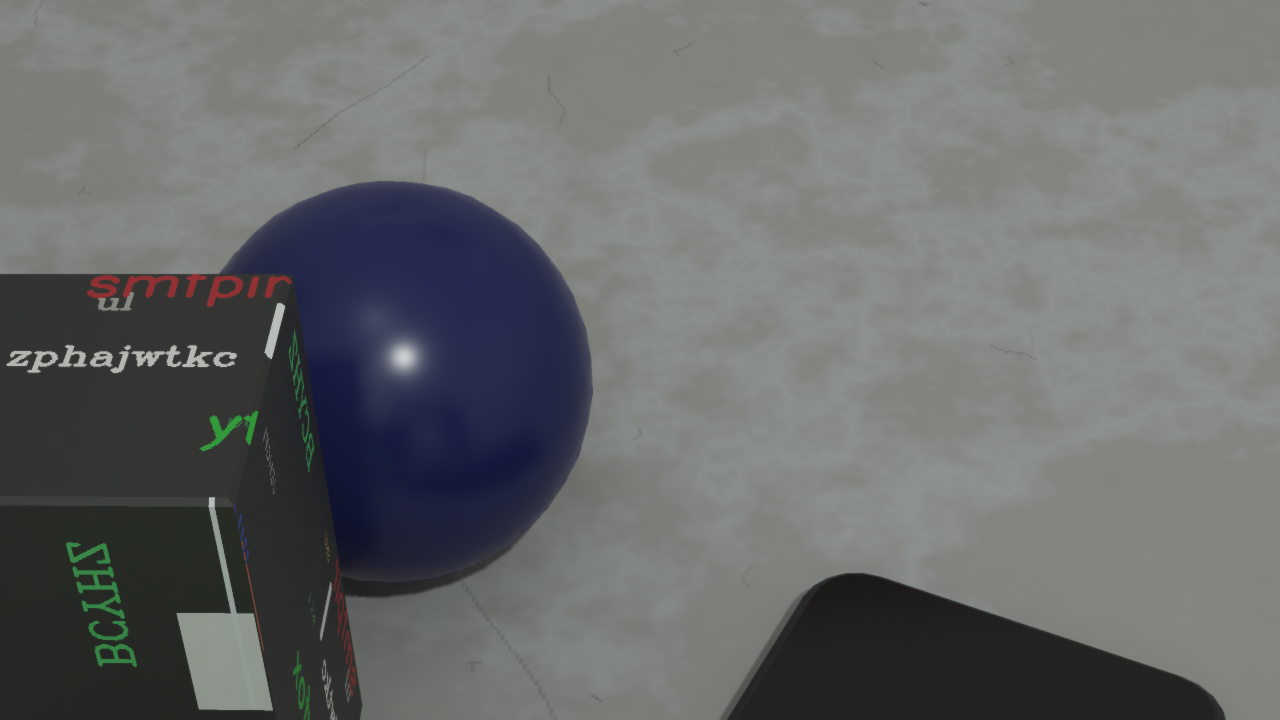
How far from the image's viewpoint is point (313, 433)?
31.9 cm

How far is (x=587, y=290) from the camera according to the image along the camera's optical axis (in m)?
0.443

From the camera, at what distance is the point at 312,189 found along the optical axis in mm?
472

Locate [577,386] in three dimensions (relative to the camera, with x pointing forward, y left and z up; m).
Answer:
(0.361, 0.010, -0.004)

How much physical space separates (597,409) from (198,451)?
0.483ft

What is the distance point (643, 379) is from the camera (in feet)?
1.385

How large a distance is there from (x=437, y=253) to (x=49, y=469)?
0.292ft

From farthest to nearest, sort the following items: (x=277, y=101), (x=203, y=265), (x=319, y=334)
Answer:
(x=277, y=101) > (x=203, y=265) > (x=319, y=334)

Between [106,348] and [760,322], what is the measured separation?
0.558 feet

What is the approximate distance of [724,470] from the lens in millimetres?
402

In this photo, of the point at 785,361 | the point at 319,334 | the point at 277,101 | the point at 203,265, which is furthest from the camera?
the point at 277,101

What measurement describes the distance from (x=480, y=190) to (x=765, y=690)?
0.516 ft

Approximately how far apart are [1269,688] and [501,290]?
0.455 feet

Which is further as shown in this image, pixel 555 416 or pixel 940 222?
pixel 940 222

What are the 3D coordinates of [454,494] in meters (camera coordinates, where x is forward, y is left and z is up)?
(0.347, 0.029, -0.021)

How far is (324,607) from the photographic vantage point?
32.8 cm

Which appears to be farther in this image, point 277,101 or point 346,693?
point 277,101

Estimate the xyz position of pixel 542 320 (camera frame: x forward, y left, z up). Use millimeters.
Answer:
(353, 15, 6)

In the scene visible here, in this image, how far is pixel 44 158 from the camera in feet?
1.588

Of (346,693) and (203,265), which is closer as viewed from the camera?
(346,693)

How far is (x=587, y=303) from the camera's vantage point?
440 millimetres

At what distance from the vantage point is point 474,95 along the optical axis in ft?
1.635

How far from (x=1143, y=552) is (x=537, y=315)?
11.4 centimetres
